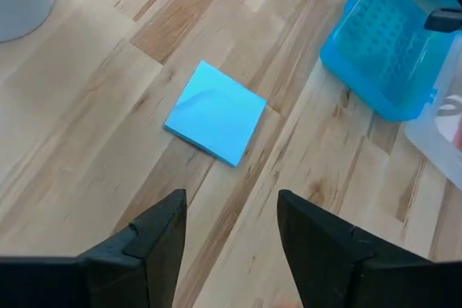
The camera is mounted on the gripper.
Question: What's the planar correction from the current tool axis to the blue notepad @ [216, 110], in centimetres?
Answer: 0.7 centimeters left, 0.6 centimeters up.

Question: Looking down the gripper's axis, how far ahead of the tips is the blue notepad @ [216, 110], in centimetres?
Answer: Roughly 16.6 centimeters.

